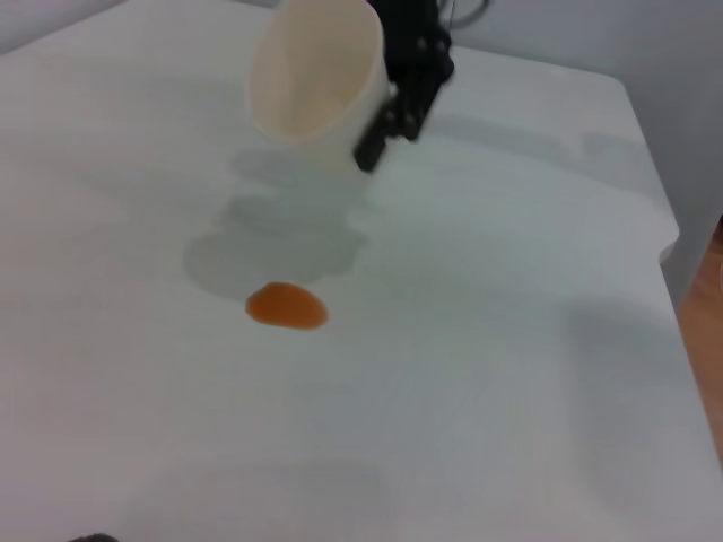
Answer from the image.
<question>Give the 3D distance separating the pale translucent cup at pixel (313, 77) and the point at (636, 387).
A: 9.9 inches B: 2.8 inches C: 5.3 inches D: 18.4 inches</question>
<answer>A</answer>
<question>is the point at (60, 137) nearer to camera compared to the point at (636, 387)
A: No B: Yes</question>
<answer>A</answer>
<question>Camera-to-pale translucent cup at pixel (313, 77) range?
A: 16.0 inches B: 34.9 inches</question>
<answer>A</answer>
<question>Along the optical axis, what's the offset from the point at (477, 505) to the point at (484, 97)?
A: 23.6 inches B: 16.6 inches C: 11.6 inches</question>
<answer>B</answer>
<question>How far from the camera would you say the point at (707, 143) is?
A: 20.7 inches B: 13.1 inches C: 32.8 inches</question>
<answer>C</answer>
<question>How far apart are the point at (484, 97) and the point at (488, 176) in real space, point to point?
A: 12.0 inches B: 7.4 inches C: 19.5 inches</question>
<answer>B</answer>
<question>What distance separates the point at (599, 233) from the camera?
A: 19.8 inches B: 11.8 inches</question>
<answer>A</answer>
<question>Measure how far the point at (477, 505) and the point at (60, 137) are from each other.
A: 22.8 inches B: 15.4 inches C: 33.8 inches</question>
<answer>B</answer>
